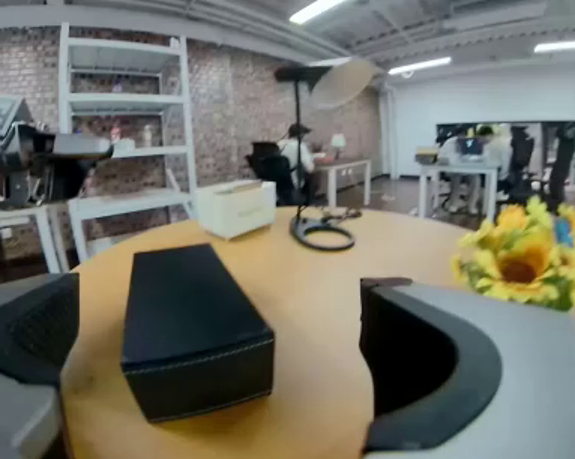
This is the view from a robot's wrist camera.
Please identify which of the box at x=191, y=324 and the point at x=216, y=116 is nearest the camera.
box at x=191, y=324

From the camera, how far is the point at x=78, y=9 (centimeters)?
86.1

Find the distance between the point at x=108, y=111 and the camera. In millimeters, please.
1403

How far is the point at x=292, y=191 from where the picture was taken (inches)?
87.2

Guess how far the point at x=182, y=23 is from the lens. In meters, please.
1.658

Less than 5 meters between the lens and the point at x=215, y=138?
yes

